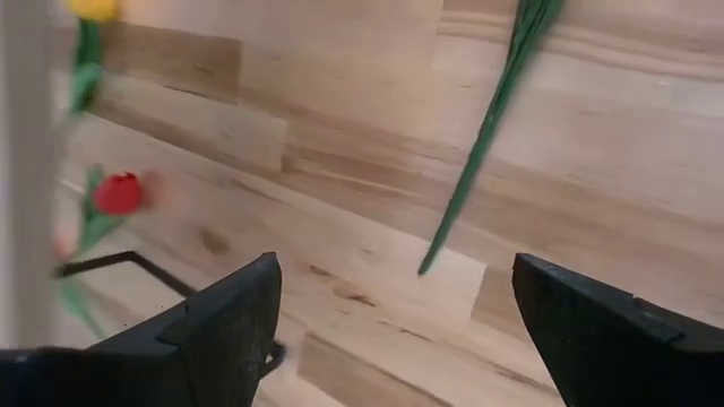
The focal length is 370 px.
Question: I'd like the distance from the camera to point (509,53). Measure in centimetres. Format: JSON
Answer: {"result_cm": 16.9}

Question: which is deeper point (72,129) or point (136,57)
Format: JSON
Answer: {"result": "point (72,129)"}

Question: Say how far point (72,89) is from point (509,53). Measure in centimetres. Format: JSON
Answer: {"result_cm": 40.9}

